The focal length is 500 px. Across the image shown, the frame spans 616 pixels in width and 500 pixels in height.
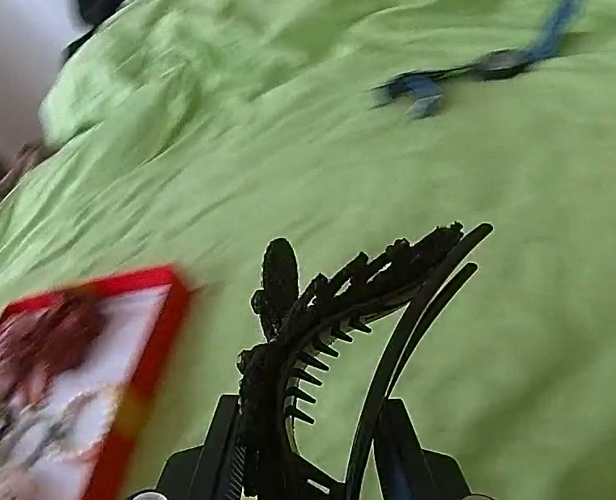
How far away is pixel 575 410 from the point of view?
18.6 cm

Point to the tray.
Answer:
[115, 376]

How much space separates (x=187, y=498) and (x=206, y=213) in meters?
0.393

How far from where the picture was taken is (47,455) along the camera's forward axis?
31.5cm

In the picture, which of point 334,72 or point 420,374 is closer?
point 420,374

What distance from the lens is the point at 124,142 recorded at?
62.5 cm

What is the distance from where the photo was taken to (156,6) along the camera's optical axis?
64.9 centimetres

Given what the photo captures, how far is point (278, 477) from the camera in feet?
0.336

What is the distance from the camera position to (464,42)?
0.442 m

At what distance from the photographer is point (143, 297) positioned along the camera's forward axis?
401 millimetres

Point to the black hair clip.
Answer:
[316, 355]

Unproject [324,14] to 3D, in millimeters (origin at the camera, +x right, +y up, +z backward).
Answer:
(19, 264, -514)

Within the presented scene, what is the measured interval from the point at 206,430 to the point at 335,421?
3.32 inches

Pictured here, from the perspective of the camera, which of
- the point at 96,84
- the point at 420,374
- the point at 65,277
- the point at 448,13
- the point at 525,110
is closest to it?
the point at 420,374

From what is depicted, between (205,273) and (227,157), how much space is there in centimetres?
16.2

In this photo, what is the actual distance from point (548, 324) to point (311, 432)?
13.3 centimetres

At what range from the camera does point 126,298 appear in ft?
1.345

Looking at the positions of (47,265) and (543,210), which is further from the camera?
(47,265)

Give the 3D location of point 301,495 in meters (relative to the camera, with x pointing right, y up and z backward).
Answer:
(-0.001, -0.055, -0.102)
